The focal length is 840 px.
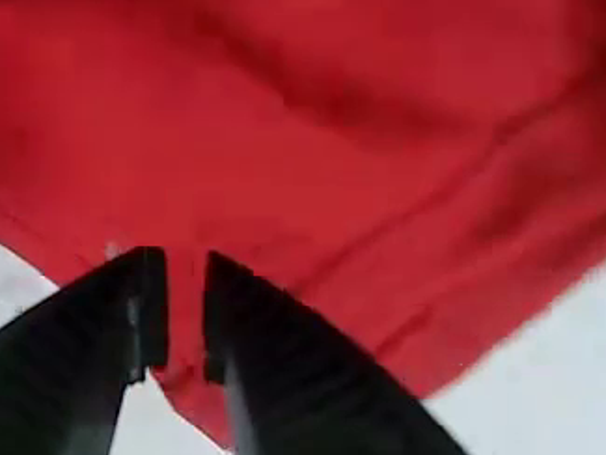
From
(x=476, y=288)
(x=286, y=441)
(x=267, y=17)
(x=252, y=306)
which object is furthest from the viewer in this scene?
(x=476, y=288)

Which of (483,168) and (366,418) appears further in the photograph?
(483,168)

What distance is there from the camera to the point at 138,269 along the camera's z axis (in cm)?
12.8

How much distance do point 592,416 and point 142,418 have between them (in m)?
0.115

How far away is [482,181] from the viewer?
0.597ft

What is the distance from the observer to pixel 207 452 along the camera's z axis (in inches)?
8.77

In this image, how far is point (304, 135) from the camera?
0.172 metres

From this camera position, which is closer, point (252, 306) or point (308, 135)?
point (252, 306)

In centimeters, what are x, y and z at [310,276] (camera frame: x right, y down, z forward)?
(0.2, 1.1, 18.7)

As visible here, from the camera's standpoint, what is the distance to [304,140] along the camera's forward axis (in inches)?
6.79

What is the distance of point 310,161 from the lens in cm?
17.4

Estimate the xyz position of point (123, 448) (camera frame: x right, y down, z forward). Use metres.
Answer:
(-0.046, 0.057, 0.220)

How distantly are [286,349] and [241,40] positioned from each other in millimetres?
71

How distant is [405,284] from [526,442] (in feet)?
0.227

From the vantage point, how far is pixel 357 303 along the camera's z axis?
0.191m

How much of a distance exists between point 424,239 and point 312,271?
25 mm

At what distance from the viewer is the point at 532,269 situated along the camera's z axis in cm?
19.3

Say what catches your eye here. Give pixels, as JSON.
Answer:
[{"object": "red shirt", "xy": [211, 27]}]
